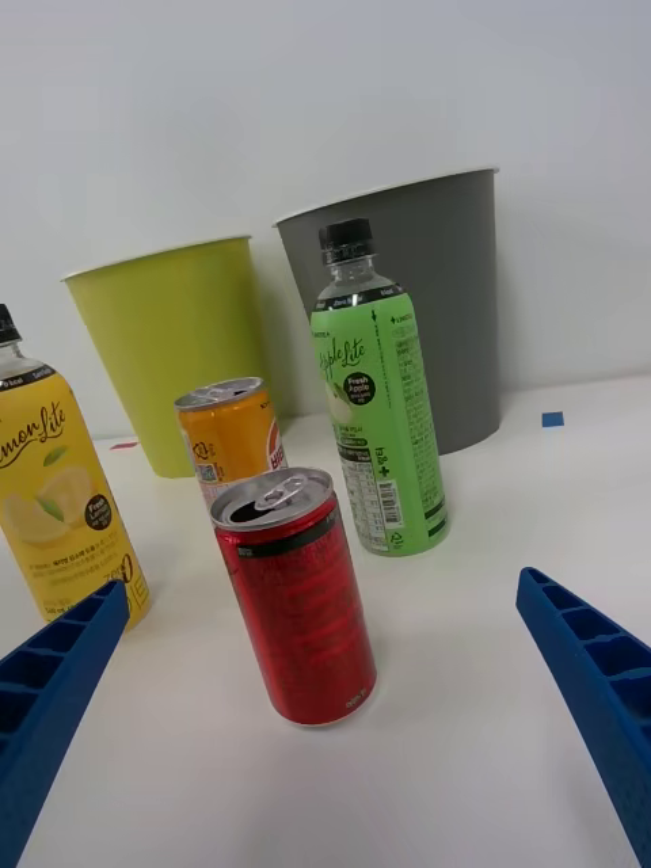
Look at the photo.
Q: If a robot that mixes up left and right were told to grab the one on the left in this view, which of the yellow bottle at (57, 507) or the orange can at (227, 431) would it grab?
A: the orange can
Q: Swinging the camera left or right: which one points it more away from the gray bin at (444, 246)?
A: left
Q: Is it accurate to tell a viewer of this photo that the yellow bottle at (57, 507) sits on the left side of the orange can at (227, 431)?
A: yes
